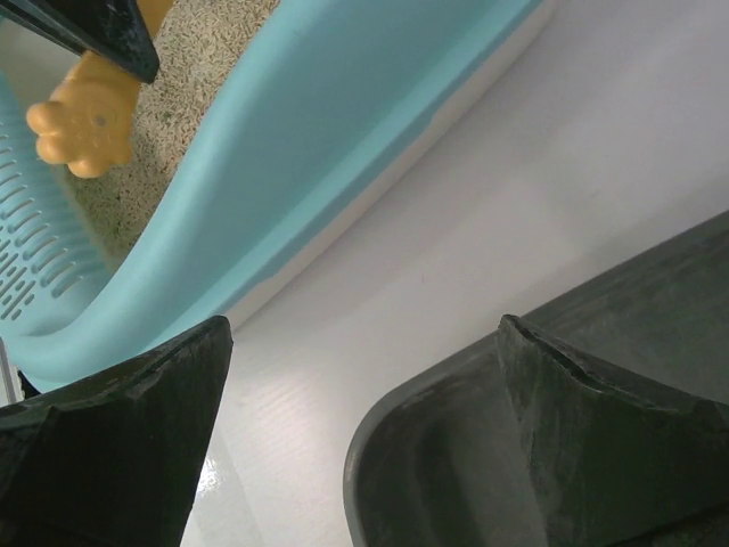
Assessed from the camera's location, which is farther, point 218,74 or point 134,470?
point 218,74

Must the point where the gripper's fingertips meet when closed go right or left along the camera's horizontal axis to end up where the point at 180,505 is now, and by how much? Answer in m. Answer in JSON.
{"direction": "left", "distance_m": 0.044}

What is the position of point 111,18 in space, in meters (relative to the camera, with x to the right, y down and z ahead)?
(-0.111, -0.110, 0.190)

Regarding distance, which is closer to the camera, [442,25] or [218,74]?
[442,25]

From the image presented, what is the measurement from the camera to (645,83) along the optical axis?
0.264 metres

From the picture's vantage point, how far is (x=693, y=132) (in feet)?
0.829

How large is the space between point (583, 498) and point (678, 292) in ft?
0.658

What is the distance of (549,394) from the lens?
107 mm

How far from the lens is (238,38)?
1.198 ft

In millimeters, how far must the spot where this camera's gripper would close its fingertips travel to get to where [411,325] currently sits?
148

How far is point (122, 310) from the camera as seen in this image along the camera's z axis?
0.747ft

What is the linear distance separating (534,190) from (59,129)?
25.3 cm

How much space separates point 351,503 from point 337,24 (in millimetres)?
223

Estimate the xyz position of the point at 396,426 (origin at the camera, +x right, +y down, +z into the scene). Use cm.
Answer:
(1.7, 8.8, 25.6)

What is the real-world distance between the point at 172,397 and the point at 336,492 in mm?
226

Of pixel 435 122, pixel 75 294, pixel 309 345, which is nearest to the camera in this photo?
pixel 435 122

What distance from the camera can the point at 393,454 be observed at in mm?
266

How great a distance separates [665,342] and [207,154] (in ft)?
0.833

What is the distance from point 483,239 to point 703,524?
230mm

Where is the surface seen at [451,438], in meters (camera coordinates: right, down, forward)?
(0.051, 0.101, 0.273)

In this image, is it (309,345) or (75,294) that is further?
(309,345)

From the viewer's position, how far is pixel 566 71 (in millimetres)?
281

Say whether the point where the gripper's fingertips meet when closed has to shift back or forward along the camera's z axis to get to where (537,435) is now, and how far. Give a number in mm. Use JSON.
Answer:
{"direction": "back", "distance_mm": 34}

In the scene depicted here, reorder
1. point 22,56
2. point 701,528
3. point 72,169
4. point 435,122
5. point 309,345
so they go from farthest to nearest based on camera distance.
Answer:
point 22,56 → point 309,345 → point 435,122 → point 72,169 → point 701,528

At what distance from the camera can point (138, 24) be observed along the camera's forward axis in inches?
7.83

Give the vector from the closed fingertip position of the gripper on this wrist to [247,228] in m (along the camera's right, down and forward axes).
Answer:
(-0.059, -0.039, 0.074)

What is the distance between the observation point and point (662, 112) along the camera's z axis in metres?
0.259
